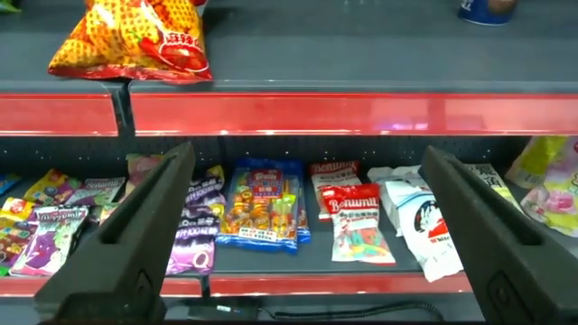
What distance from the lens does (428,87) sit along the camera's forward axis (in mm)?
268

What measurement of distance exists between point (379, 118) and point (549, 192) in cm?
58.6

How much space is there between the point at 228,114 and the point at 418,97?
0.172 metres

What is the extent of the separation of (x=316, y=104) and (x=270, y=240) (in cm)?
35.3

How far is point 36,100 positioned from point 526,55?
49.9cm

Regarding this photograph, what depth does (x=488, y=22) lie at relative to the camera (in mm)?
385

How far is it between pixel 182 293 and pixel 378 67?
522 mm

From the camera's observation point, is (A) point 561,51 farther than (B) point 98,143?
No

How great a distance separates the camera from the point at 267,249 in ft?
1.846

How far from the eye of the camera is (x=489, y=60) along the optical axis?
1.033 feet

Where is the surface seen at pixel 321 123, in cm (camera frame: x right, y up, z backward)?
(3.2, 4.2, -27.2)

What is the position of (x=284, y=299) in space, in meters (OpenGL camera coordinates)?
(-0.004, -0.384, -0.874)

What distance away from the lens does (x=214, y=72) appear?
290 mm

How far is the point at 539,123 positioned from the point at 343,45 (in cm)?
20.8

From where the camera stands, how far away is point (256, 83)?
0.890 feet

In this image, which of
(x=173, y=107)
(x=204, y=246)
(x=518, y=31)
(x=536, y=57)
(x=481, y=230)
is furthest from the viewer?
(x=204, y=246)

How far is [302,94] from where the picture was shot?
0.872ft

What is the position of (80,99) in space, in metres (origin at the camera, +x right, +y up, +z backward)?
(-0.187, 0.063, -0.270)

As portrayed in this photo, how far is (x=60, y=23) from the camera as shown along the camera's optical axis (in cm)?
38.5

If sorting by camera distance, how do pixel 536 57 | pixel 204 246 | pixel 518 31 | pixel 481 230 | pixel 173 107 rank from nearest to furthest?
1. pixel 481 230
2. pixel 173 107
3. pixel 536 57
4. pixel 518 31
5. pixel 204 246

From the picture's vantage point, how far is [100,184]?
2.273ft

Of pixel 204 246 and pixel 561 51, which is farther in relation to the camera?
pixel 204 246

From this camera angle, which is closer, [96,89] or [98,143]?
[96,89]
